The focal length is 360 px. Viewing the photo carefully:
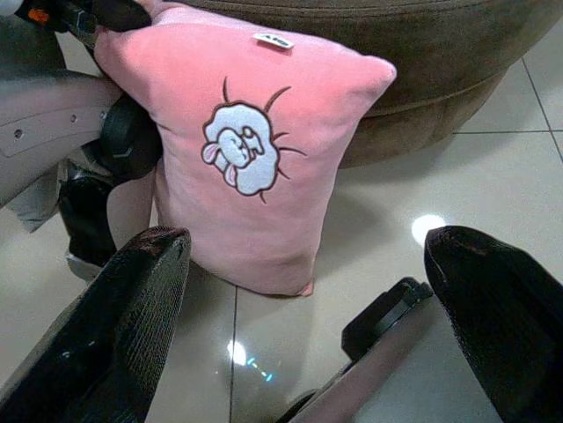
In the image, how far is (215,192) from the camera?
1.079 feet

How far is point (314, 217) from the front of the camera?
1.176ft

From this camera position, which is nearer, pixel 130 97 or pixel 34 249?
pixel 130 97

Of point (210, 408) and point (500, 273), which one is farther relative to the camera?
point (210, 408)

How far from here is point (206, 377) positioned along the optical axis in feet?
1.68

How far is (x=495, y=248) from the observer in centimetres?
7.7

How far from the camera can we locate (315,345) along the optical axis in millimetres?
525

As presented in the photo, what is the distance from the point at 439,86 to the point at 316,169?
221 mm

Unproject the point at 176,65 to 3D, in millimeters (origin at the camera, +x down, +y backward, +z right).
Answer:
(-112, -280, -81)

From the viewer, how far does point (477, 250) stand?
7.9 centimetres

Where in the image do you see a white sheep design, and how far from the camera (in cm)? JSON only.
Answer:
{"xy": [238, 144], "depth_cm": 29.3}

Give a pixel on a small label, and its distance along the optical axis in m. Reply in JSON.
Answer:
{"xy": [272, 40], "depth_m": 0.266}

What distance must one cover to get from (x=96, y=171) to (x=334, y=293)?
14.72 inches

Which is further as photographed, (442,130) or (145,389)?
(442,130)

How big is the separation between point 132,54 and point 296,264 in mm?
288

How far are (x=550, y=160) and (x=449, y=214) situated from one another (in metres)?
0.23

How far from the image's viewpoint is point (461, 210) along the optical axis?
0.61 metres

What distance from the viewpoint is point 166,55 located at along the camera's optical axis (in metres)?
0.28

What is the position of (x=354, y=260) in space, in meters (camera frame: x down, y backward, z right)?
(0.084, -0.575, 0.121)
